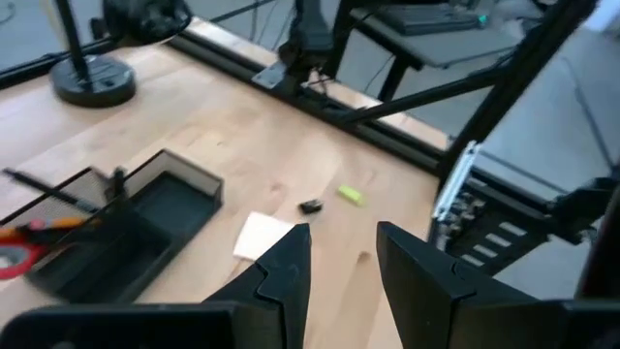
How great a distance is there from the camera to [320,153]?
1.951ft

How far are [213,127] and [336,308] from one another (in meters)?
0.376

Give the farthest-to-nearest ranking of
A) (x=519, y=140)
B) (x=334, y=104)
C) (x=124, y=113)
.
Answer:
(x=519, y=140) → (x=334, y=104) → (x=124, y=113)

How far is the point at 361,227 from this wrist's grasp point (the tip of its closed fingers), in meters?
0.400

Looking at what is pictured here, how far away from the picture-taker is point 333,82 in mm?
777

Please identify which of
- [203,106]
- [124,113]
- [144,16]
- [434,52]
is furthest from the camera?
[434,52]

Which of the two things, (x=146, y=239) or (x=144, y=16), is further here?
(x=144, y=16)

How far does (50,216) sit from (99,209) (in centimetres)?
4.4

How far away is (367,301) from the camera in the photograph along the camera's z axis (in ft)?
1.364

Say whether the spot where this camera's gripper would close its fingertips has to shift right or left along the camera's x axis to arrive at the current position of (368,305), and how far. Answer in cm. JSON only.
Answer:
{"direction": "right", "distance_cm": 6.4}

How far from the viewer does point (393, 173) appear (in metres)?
0.610

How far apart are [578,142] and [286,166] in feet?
10.932

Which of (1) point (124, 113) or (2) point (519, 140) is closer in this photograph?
(1) point (124, 113)

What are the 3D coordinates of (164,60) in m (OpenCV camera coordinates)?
(-0.321, -0.254, 0.675)

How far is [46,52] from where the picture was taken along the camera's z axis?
1.919m

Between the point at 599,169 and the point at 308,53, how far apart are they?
10.102ft

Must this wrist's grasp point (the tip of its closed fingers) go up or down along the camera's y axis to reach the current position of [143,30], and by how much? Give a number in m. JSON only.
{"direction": "up", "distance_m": 0.231}

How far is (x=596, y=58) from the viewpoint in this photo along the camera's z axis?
4.761 metres

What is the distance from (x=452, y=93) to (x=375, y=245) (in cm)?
28.6

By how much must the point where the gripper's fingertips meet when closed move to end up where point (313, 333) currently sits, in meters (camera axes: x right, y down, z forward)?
(-0.009, 0.166, 0.261)

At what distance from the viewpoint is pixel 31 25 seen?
6.781 feet

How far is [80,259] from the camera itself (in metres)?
0.324

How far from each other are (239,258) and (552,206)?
608 mm

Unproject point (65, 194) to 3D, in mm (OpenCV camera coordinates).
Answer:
(-245, 16, 307)

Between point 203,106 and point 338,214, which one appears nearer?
point 338,214

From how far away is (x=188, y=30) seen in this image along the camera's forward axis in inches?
29.40

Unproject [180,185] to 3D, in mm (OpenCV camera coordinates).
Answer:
(-195, 12, 462)
